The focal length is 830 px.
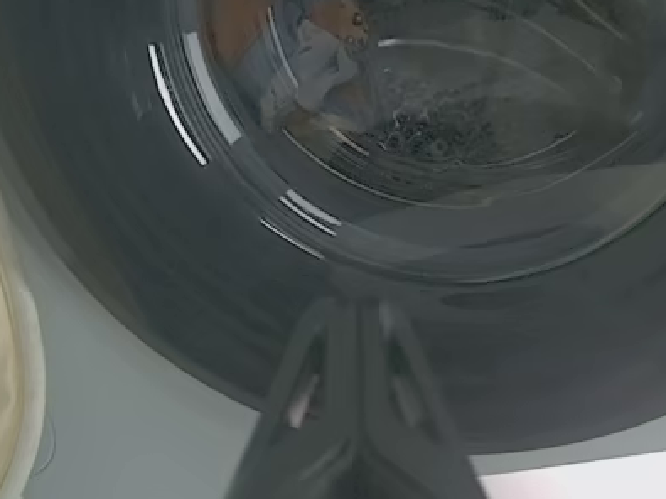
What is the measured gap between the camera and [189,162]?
466 mm

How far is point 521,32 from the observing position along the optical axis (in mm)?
443

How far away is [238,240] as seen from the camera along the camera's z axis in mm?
476

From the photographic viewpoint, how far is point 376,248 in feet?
1.61

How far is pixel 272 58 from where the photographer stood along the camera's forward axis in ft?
1.57

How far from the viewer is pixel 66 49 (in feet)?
1.39

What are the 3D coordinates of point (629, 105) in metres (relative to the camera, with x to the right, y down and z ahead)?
(0.158, -0.077, 0.436)

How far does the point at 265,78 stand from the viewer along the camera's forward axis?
1.578 feet

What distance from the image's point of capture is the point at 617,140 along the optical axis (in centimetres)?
44.5

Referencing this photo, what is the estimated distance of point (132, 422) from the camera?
0.60 m

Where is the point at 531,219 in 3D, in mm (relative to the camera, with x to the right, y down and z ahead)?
(113, -16, 468)
